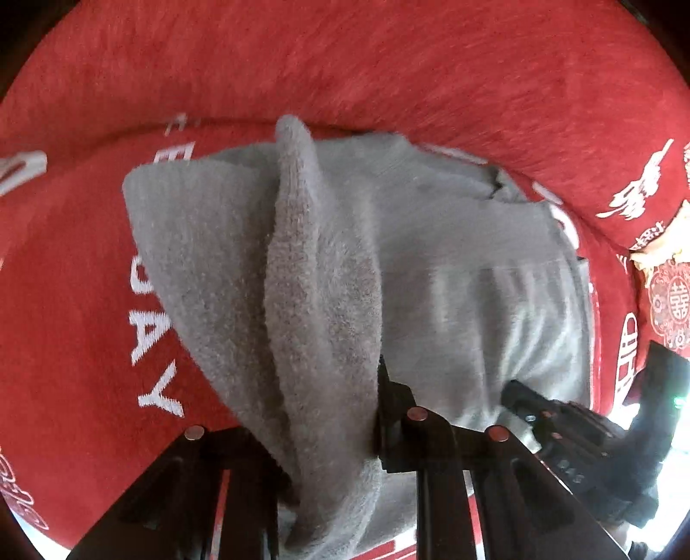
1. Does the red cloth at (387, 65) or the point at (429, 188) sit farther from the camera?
In terms of distance to the camera, between the red cloth at (387, 65) and the point at (429, 188) the larger belongs to the point at (429, 188).
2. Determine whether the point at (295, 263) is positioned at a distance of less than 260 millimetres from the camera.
Yes.
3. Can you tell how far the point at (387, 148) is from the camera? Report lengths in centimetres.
The camera is separated from the point at (387, 148) by 19 centimetres.
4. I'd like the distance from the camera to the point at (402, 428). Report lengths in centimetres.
The point at (402, 428) lies at roughly 7 centimetres from the camera.
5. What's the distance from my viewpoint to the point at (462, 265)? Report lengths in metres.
In this image, the depth of the point at (462, 265) is roughly 0.17 metres.
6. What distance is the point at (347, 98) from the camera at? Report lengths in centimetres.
The point at (347, 98) is at a depth of 17 centimetres.
